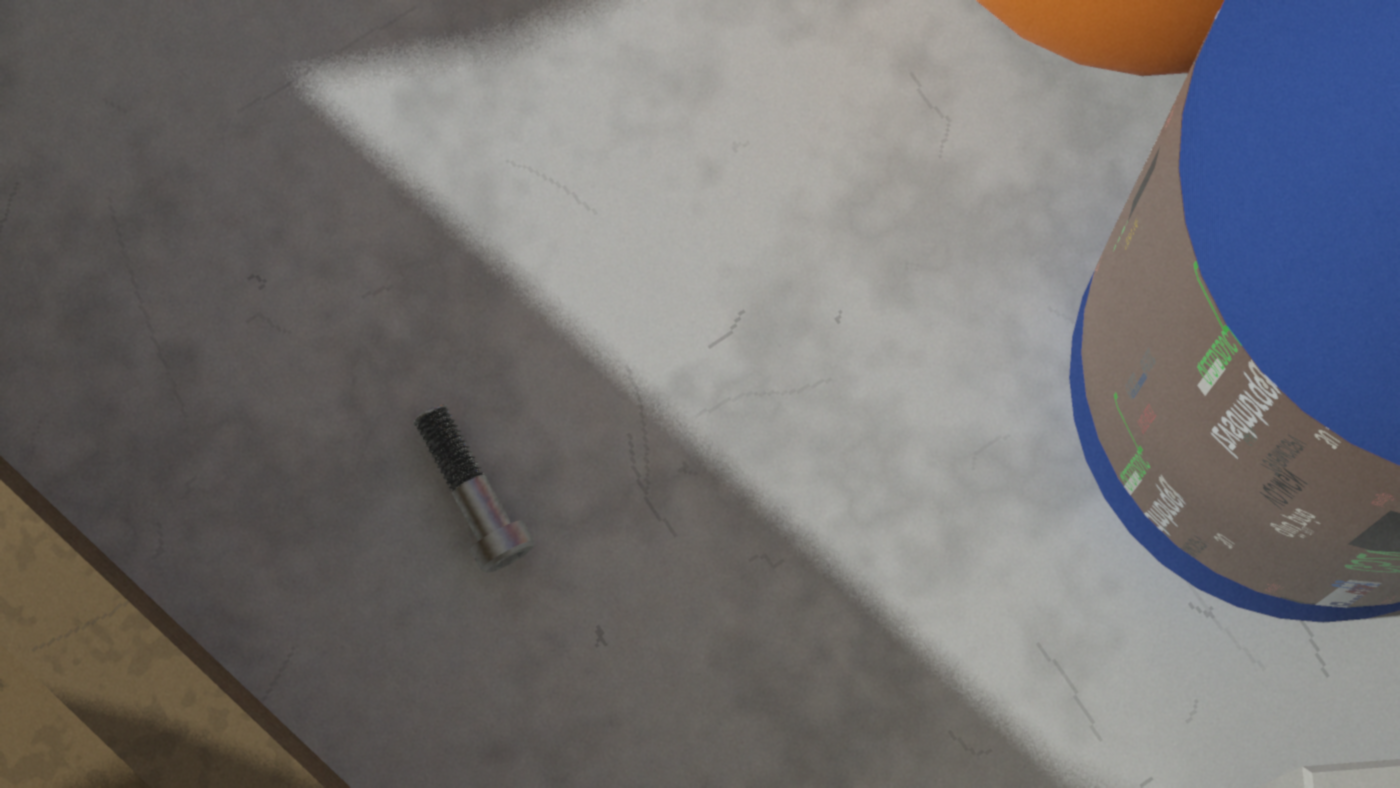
Question: If I'm looking through this camera, how far away is the bolt at [473, 493]? [cm] Round it. Format: JSON
Answer: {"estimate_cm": 39}

Question: How far does the camera sit from pixel [30, 527]? [cm] Round it. Format: JSON
Answer: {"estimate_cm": 32}

Question: Estimate the distance from the camera to pixel [143, 603]. [cm] Round it. Format: JSON
Answer: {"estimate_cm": 35}

